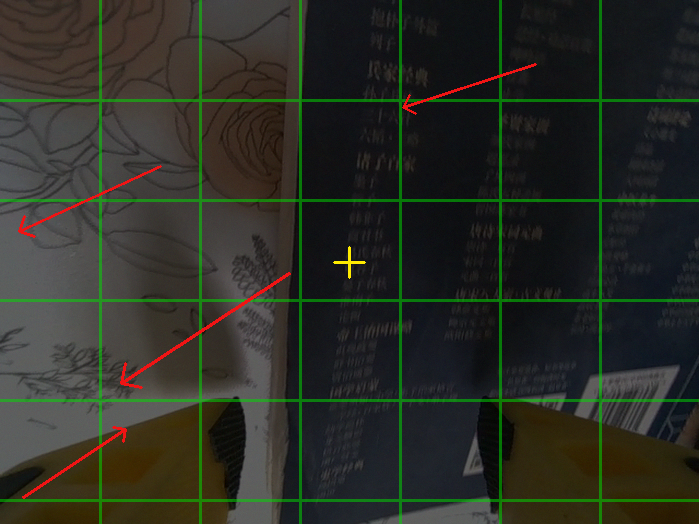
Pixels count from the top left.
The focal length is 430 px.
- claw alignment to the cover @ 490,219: Right by 2.5 centimetres, up by 4.3 centimetres.
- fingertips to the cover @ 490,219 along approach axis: 1.0 centimetres.
